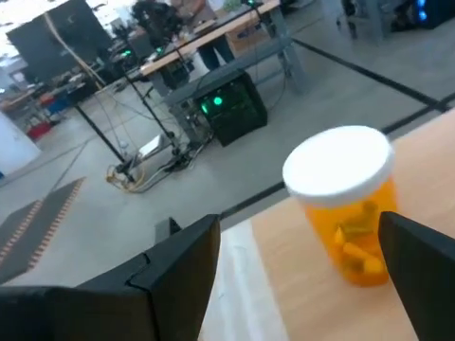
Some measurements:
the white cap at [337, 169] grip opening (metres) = 0.048
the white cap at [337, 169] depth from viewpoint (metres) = 0.132
